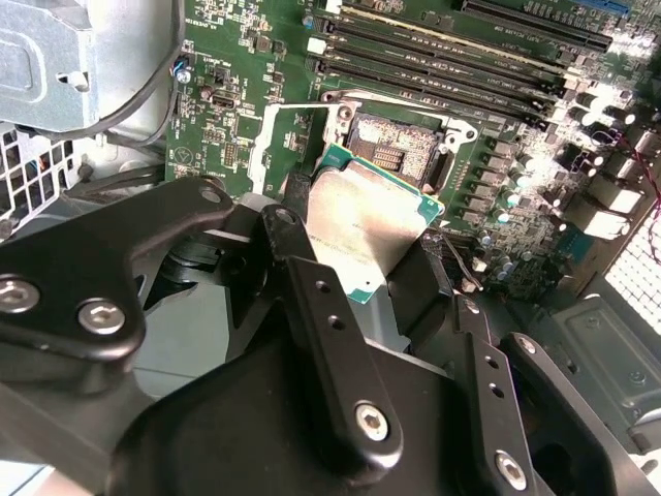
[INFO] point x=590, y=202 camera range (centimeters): 27
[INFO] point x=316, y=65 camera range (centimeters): 23
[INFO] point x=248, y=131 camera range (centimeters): 26
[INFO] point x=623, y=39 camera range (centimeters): 23
